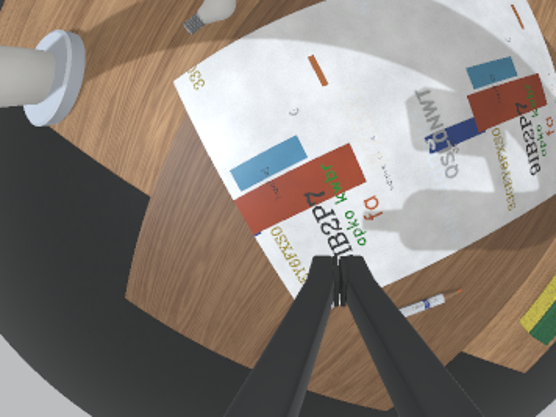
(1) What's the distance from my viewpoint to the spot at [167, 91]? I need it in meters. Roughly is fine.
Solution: 0.17 metres.
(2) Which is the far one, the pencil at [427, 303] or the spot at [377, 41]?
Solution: The pencil at [427, 303].
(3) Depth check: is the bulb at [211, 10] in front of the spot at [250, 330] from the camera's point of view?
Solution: Yes.
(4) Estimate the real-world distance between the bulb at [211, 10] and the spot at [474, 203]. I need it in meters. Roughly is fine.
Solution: 0.23 metres.
